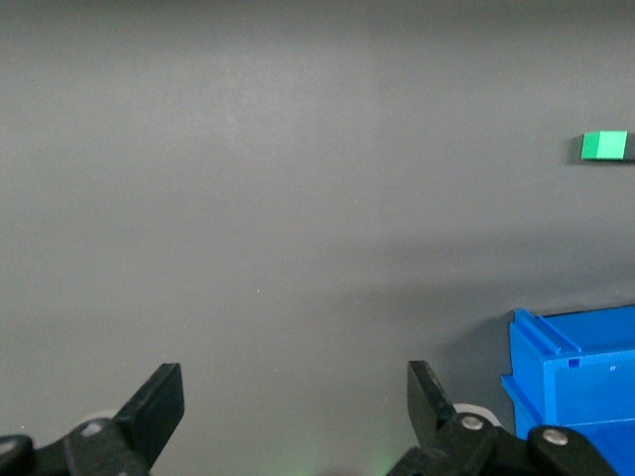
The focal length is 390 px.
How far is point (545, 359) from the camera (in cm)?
47.5
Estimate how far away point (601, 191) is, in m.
0.56
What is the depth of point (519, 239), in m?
0.58
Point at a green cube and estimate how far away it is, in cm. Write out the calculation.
Position in the image: (602, 144)
Endpoints: (604, 131), (604, 159)
Span in the image = 159 - 131 = 28 px
Actual span ~ 3.7 cm
Distance from the camera = focal length * actual span / span in the image = 390 * 3.7 / 28 = 51.5 cm
